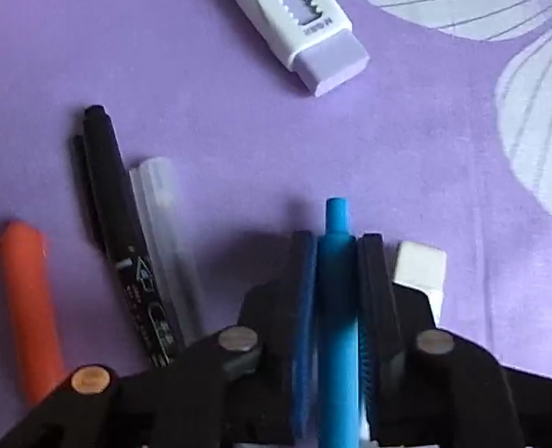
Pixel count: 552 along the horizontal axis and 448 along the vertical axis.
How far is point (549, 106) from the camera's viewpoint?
5.66 inches

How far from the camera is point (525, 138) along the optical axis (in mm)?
141

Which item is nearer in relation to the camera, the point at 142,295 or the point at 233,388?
the point at 233,388

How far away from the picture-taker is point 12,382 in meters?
0.123

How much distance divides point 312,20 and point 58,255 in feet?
0.339

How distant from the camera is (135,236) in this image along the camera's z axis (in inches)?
4.98

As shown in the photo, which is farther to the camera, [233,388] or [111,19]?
[111,19]

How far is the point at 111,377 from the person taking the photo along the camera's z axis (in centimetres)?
8.0

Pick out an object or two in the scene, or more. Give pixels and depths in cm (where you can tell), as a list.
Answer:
- blue pen (338,398): 11.5 cm
- black marker (122,227): 12.6 cm
- white eraser (420,269): 12.3 cm
- sliding eraser (281,1): 13.3 cm
- clear pen (173,242)
- orange crayon (31,311): 11.9 cm

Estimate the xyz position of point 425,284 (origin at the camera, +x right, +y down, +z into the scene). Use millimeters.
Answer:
(39, 17, 122)

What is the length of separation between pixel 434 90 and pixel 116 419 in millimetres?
130

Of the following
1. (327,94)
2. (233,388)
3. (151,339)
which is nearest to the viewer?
(233,388)

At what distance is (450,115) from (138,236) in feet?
0.333

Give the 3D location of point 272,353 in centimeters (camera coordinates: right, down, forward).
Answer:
(-0.1, 2.4, 8.7)

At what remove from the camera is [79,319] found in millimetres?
128

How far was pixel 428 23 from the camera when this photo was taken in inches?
5.86

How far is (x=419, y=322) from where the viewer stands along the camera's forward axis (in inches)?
3.64

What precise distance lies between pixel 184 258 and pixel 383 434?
7.5 centimetres
